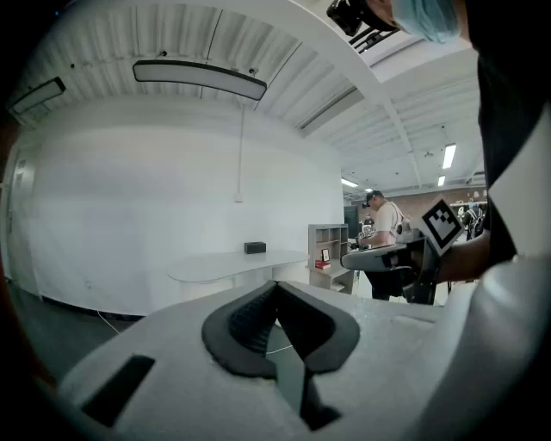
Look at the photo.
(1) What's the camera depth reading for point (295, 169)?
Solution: roughly 174 cm
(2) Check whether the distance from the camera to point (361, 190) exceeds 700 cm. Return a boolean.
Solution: false
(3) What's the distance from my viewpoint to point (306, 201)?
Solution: roughly 182 cm
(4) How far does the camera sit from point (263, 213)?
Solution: roughly 148 cm
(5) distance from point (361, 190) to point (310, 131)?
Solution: roughly 375 cm
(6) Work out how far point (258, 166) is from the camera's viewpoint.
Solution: roughly 147 cm
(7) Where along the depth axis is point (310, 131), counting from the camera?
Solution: roughly 175 cm
